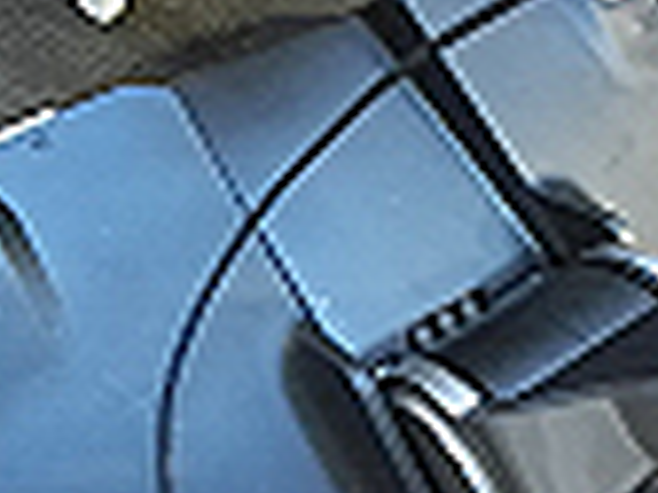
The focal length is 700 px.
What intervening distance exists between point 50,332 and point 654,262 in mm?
351

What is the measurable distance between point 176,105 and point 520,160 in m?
0.248

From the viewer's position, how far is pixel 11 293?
1.292 ft

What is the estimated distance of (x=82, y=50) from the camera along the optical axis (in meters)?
0.723

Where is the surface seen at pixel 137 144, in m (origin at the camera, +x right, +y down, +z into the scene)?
(-0.121, -0.064, 0.443)

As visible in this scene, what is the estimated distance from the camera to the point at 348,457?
40.5 cm

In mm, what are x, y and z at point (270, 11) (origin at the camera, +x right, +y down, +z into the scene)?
(-67, -266, 803)

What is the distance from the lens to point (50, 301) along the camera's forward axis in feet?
1.307

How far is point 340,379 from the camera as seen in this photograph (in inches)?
15.60

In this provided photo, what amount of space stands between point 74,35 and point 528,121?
471mm

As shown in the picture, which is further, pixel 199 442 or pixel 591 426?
pixel 199 442

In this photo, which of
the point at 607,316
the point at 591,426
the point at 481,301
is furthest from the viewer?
the point at 481,301

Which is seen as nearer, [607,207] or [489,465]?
[489,465]

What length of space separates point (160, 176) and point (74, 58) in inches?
13.78

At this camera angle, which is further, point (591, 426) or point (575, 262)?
point (575, 262)

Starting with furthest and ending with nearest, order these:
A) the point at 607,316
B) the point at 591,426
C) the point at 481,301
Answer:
the point at 481,301 → the point at 607,316 → the point at 591,426

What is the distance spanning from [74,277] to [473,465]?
9.67 inches

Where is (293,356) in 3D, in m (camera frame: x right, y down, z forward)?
(-0.021, 0.066, 0.420)

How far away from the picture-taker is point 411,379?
0.367 metres

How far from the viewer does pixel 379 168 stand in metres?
0.519

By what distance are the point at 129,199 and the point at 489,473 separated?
0.856ft

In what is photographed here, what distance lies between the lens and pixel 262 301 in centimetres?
43.2

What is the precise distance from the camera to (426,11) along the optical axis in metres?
0.538
